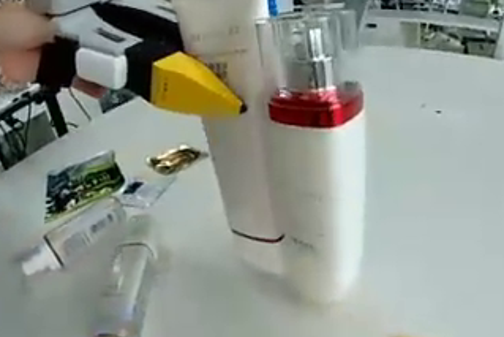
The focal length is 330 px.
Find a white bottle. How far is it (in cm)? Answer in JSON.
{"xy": [315, 111], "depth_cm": 13.1}
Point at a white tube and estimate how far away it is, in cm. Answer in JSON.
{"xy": [217, 13], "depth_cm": 14.7}
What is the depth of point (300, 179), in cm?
15.2
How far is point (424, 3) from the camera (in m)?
3.763
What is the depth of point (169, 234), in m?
0.287
